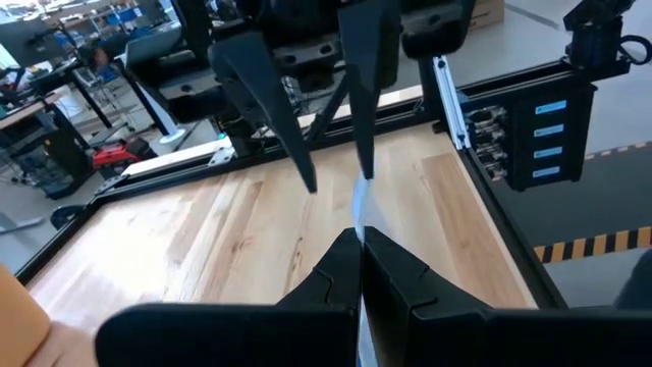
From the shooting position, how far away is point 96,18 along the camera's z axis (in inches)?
133.31

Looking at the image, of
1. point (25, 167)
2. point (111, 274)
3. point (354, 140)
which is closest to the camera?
point (111, 274)

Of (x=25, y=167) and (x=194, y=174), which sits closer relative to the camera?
(x=194, y=174)

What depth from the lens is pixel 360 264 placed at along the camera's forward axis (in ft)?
0.256

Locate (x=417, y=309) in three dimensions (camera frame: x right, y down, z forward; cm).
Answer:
(1.6, 2.2, 5.8)

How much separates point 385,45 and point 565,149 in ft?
1.827

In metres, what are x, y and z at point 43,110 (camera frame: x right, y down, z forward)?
(-2.738, -0.725, 3.136)

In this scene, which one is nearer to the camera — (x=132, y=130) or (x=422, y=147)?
(x=422, y=147)

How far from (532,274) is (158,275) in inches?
18.05

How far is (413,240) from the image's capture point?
0.374m

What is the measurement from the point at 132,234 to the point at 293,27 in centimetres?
54.8

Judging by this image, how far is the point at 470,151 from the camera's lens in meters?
0.474

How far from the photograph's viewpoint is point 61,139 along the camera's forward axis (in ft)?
10.454

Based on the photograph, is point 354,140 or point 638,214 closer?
point 354,140

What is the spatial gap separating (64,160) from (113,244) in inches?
134.08

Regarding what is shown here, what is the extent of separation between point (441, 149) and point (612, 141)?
4.916 feet

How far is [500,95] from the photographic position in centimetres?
54.1

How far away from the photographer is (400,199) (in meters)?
0.436

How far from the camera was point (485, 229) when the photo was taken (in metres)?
0.352

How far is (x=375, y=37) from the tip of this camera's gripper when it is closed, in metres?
0.104

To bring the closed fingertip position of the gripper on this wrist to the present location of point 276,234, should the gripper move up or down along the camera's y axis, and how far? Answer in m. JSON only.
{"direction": "down", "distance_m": 0.049}

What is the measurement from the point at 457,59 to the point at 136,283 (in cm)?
310.5

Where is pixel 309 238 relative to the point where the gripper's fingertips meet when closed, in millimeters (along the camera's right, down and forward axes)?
(-35, 49, 322)

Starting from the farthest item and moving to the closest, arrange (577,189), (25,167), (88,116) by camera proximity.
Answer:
(88,116) > (25,167) > (577,189)

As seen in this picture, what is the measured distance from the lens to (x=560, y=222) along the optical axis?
1.206 metres

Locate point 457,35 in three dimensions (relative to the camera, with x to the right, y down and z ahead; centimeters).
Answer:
(7.4, -8.6, 18.7)

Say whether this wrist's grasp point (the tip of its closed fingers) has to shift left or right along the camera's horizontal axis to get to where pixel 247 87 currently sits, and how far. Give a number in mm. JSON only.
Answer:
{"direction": "left", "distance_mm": 50}
